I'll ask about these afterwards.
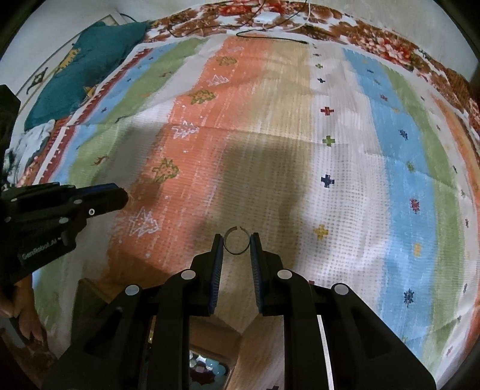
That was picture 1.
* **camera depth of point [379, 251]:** 0.149 meters
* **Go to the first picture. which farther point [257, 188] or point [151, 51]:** point [151, 51]
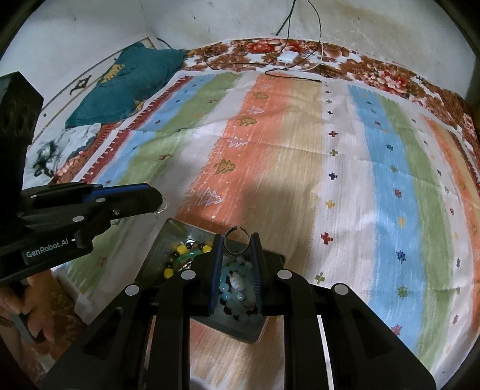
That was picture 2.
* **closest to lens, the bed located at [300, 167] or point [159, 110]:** the bed located at [300, 167]
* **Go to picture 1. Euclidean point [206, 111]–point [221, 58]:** 0.190 meters
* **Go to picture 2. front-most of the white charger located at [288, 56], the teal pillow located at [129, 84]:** the teal pillow
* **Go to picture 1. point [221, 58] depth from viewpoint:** 0.319 meters
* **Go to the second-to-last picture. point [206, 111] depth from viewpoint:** 0.249 meters
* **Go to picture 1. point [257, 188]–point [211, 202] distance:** 0.050 meters
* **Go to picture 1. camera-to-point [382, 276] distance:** 0.138 meters
